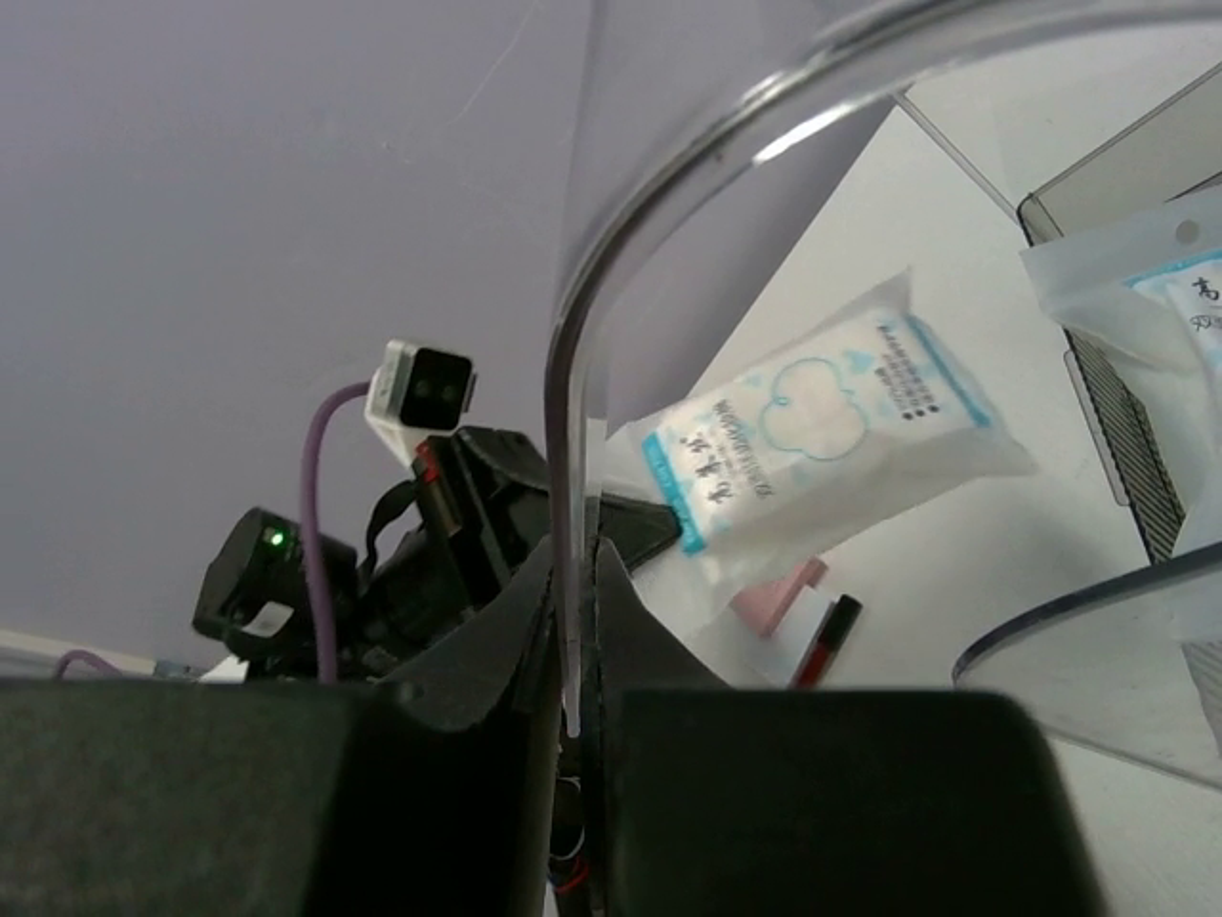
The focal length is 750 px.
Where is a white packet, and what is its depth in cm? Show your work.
Position in the image: (854, 425)
Edges: (758, 364), (852, 534)
Size in the image = sqrt((852 - 758)^2 + (534 - 364)^2) = 194 px
Actual size: about 7.8 cm
Depth = focal length * actual size / size in the image = 750 * 7.8 / 194 = 30.2 cm
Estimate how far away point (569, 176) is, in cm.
65.7
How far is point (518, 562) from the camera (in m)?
0.334
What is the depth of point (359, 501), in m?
0.770
